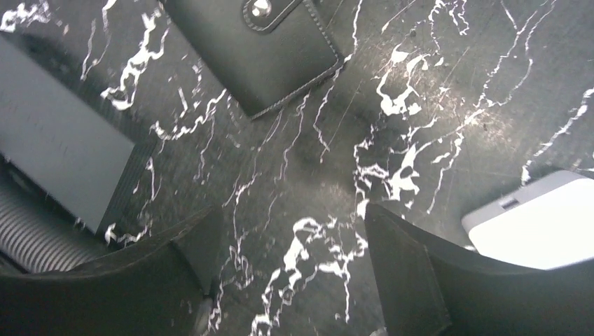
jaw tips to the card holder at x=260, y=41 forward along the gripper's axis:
3.8 inches.
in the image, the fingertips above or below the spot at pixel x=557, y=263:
Above.
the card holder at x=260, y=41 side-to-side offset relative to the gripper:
Left by 0.7 inches.
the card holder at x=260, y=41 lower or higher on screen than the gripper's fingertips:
Higher.
